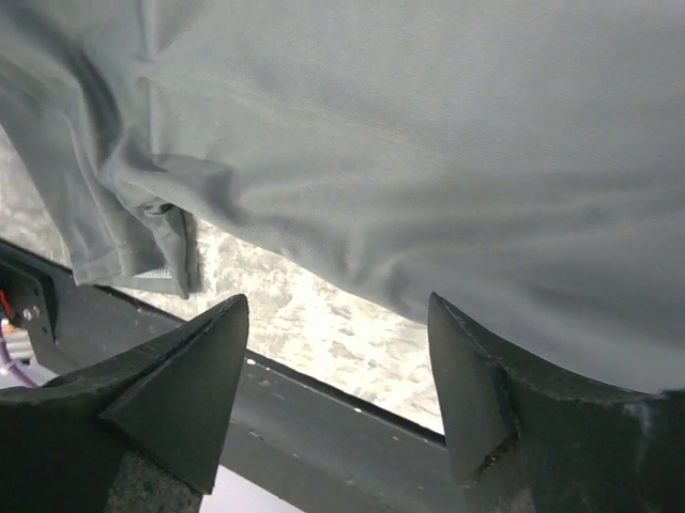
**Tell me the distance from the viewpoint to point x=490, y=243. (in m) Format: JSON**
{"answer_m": 0.184}

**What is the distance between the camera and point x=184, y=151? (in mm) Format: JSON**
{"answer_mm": 244}

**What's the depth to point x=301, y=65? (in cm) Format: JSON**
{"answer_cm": 19.4}

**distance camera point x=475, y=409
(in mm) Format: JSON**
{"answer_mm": 91}

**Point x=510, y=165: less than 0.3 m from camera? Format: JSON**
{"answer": true}

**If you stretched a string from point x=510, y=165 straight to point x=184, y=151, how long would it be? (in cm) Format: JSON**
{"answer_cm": 18.0}

